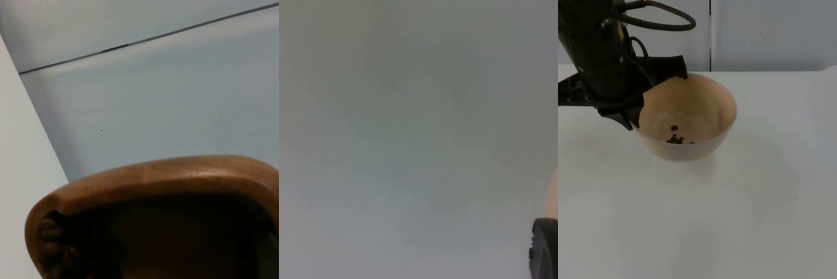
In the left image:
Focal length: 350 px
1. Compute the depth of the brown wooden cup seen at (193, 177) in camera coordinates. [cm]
11 centimetres
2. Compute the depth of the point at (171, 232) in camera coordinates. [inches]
5 inches
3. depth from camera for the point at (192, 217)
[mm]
121 millimetres
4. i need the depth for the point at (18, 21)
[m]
0.51 metres
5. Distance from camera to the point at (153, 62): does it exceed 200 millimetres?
yes
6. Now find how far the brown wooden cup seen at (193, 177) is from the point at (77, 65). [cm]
43 centimetres
